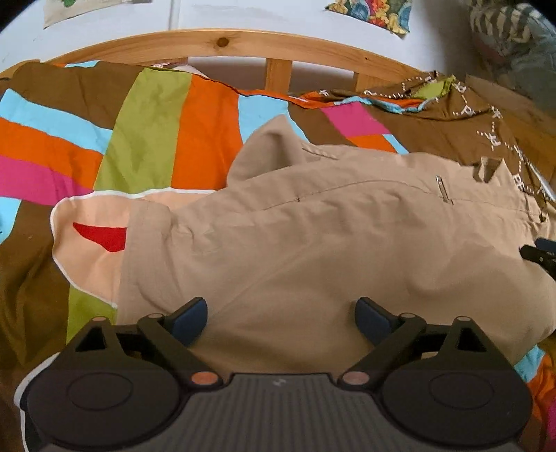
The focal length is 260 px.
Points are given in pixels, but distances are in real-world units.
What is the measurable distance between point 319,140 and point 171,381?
13.55 inches

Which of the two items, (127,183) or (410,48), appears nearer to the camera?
(127,183)

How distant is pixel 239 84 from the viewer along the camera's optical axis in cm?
41.1

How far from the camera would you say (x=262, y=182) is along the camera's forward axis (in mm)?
174

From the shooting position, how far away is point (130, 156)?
225 millimetres

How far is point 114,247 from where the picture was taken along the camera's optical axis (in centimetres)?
17.7

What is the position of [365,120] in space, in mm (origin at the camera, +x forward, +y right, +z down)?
(398, 140, -209)

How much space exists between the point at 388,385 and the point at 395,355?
0.056 feet

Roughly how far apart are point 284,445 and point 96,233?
21.1cm

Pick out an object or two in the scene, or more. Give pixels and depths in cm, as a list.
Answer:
- bright striped patchwork duvet (146, 139): 24.6 cm
- wooden bed rail (222, 43): 34.5 cm

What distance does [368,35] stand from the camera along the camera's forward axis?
44.5 centimetres

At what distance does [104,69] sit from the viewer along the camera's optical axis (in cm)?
22.2

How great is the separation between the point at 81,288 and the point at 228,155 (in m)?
0.22

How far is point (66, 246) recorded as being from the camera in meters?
0.14

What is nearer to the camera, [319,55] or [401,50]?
[319,55]

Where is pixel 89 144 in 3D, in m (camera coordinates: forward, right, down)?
(0.190, -0.192, -0.097)

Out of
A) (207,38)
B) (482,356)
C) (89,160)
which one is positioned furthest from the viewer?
(207,38)

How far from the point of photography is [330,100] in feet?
1.51
